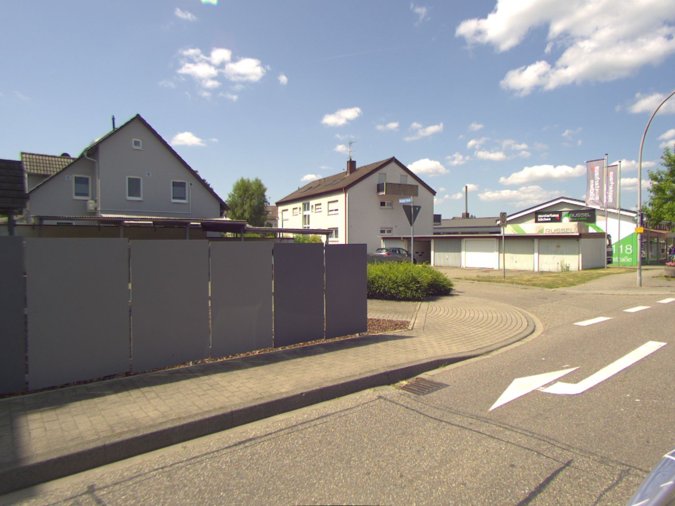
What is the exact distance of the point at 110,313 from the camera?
4453 mm

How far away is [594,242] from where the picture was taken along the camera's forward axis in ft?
89.4

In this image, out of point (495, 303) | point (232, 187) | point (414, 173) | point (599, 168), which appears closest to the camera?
point (495, 303)

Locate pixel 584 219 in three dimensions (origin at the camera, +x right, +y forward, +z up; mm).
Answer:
(19119, 32198, 2473)

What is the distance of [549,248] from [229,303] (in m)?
27.0

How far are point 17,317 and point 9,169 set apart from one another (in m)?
10.3

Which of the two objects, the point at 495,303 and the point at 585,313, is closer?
the point at 585,313

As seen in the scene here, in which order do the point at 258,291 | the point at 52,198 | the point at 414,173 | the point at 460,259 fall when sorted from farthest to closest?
the point at 414,173 → the point at 460,259 → the point at 52,198 → the point at 258,291

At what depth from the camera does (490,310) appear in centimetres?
996

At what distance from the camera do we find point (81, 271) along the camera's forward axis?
4261 mm

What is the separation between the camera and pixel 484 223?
62.9 meters

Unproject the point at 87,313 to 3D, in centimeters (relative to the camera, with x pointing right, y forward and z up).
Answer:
(-256, 431, -60)

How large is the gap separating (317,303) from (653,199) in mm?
26519

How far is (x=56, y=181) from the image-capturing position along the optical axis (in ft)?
80.6

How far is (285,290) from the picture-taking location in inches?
231

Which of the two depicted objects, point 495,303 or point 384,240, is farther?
point 384,240

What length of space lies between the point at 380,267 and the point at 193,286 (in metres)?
8.33

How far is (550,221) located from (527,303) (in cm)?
2498

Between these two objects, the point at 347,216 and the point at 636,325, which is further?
the point at 347,216

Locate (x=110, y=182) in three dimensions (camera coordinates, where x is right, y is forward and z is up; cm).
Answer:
(-1344, 2489, 404)

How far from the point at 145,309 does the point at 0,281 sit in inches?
51.0

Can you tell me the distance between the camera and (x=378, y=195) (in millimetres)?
43056

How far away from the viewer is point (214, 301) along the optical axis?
5192 millimetres
